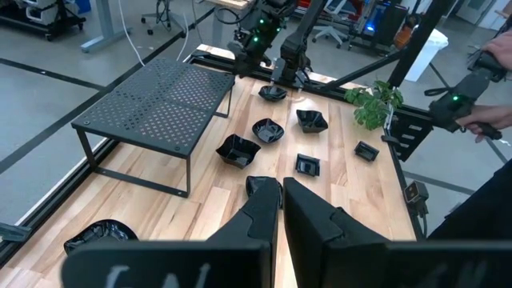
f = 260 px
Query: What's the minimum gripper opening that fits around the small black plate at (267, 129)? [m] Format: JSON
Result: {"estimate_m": 0.078}
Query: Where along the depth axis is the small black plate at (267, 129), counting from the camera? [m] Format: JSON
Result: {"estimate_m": 0.716}
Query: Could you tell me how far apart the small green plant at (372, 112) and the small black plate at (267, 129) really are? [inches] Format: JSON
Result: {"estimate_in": 13.5}
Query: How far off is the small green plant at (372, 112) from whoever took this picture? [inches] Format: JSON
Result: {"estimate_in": 31.4}
